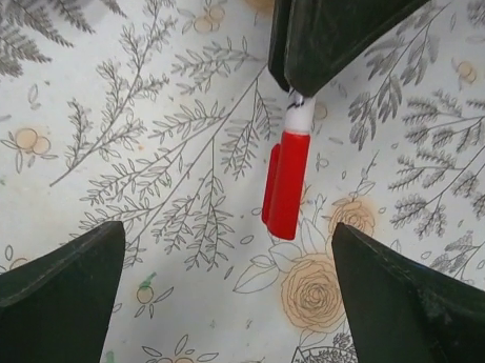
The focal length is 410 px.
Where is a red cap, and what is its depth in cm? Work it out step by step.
Pixel: (288, 158)
Edge pixels: (276, 236), (292, 134)
Span in pixels = √((292 - 276)² + (236 - 134)²) = 103 px
Physical span ≈ 4.0 cm
Distance from the camera = focal length × physical span / span in pixels = 410 × 4.0 / 103 = 15.9 cm
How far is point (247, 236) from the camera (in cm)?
21.3
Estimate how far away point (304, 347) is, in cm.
21.5
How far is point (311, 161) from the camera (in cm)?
22.3
